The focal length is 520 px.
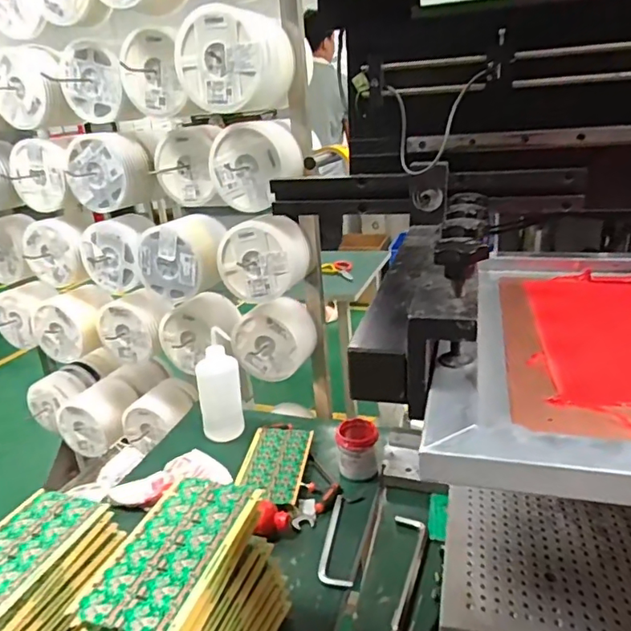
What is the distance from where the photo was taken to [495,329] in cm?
45.5

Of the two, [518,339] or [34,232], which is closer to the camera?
[518,339]

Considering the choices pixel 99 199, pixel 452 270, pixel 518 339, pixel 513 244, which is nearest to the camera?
pixel 452 270

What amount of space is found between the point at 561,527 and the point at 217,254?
0.901m

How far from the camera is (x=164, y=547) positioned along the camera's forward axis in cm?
47.6

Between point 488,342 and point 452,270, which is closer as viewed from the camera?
point 452,270

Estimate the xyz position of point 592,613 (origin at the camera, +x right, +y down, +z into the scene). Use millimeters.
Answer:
(198, 213, 371)

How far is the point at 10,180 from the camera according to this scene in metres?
1.357

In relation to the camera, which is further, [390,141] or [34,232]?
[34,232]

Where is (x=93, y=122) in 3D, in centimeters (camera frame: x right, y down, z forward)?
(-53.7, -46.8, 125.9)

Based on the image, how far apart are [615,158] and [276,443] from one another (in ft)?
2.292

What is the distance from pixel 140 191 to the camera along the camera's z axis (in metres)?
1.262

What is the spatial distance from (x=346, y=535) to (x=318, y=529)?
40 mm

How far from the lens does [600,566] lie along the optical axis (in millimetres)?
409

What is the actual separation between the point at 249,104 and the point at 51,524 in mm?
766

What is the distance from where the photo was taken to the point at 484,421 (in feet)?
1.029

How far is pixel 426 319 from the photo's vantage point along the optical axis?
32.0cm

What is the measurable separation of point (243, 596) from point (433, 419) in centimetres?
33.7

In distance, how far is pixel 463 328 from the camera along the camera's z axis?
1.030 ft

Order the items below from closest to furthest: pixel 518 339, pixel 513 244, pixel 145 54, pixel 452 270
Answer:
pixel 452 270
pixel 518 339
pixel 513 244
pixel 145 54

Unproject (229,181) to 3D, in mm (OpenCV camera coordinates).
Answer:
(-184, -285, 1107)

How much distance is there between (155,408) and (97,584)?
1.036 meters

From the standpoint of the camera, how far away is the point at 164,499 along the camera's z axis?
543 mm
